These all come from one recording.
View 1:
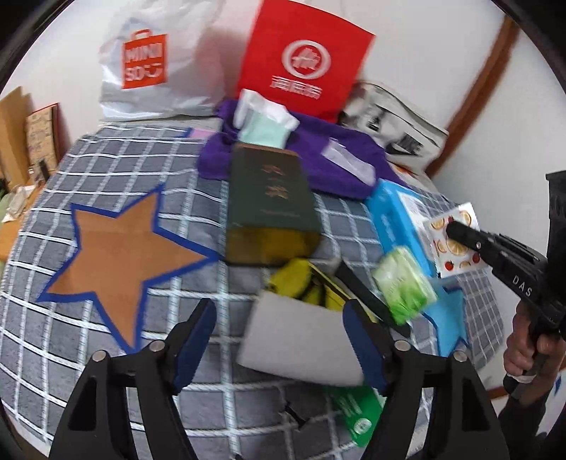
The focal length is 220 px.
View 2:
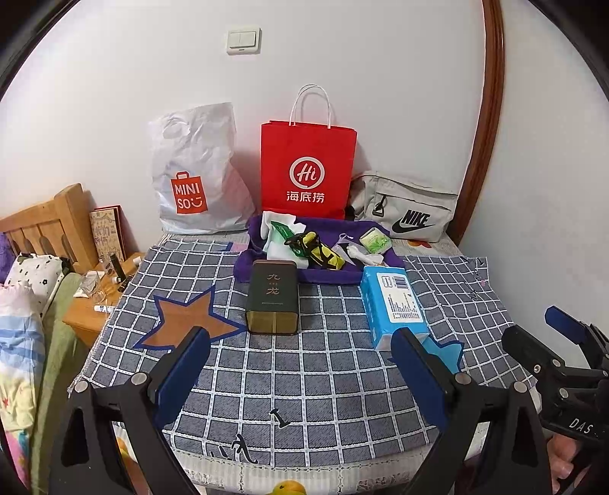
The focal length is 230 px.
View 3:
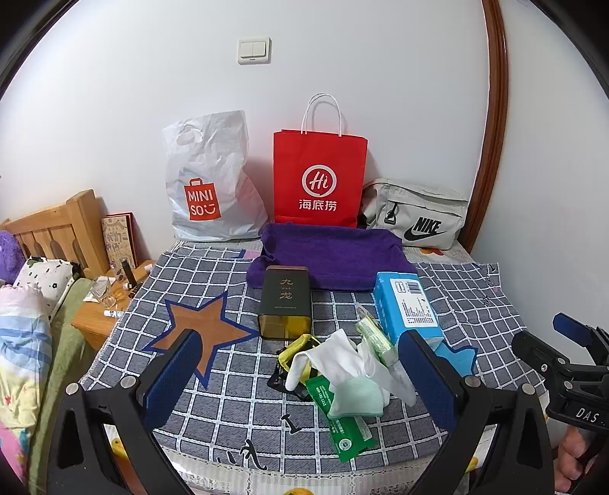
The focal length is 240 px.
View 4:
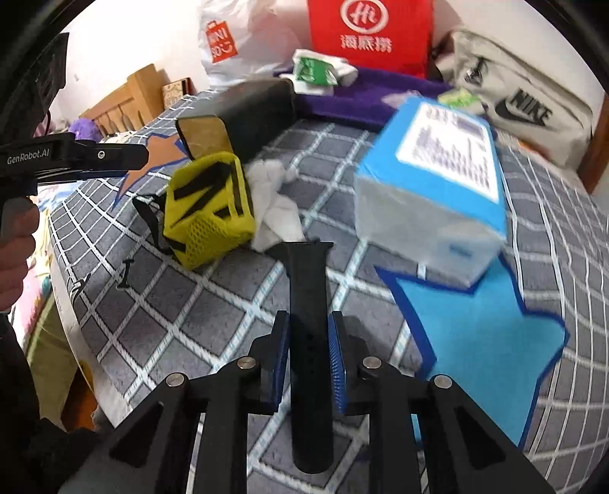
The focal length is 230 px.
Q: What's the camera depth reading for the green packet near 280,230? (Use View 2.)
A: Estimated at 512 mm.
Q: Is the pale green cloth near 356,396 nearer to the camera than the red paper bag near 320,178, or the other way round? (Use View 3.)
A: Going with the pale green cloth.
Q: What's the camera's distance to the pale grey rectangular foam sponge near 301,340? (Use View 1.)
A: I'd estimate 125 mm.
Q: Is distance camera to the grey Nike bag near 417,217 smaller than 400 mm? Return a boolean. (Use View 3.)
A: false
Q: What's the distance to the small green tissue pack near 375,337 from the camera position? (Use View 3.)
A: Maybe 306 mm.
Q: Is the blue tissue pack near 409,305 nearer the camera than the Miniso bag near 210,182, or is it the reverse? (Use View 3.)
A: Should be the blue tissue pack.
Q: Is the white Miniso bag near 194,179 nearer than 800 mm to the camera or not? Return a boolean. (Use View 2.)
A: true
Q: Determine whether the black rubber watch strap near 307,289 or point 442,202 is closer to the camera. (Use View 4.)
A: I'd say point 442,202.
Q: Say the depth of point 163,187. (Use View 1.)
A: Roughly 226 mm.
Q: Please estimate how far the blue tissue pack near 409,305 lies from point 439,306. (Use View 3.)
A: About 131 mm, straight-line.
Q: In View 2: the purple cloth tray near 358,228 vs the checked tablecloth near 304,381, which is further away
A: The purple cloth tray sits farther back.
